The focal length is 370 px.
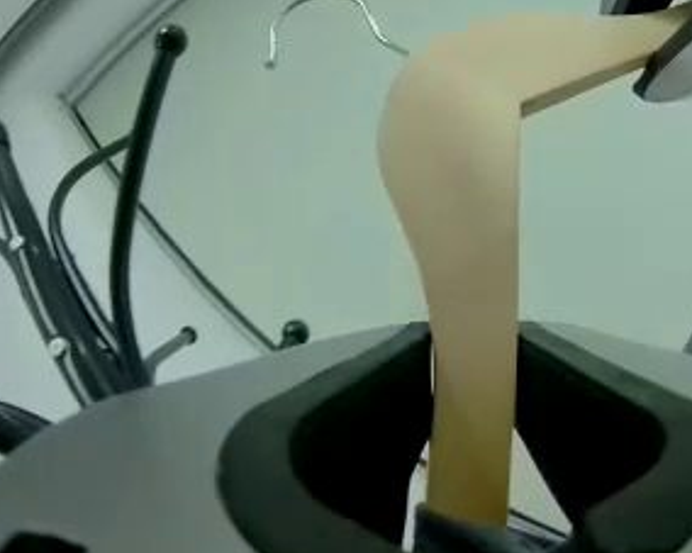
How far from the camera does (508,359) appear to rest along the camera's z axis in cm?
9.8

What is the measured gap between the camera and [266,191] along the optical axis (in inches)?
30.86

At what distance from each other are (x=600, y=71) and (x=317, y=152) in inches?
28.22

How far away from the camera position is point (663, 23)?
0.268 ft

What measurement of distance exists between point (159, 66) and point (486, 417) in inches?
9.54

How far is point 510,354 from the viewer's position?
9.8 cm

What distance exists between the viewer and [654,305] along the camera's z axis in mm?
538

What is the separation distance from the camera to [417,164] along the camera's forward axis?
0.342ft

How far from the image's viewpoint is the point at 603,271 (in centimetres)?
57.3

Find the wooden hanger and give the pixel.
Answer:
[464, 183]

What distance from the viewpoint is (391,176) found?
0.107 meters

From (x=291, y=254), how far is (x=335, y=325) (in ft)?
0.521

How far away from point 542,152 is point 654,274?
0.330 m

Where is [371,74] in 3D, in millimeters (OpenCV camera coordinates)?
(38, -455, 763)

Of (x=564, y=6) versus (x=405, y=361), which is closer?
(x=405, y=361)

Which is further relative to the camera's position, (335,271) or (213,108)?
(213,108)

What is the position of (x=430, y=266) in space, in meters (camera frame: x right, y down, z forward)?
(0.023, -0.002, 0.104)

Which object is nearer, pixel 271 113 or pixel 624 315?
pixel 624 315
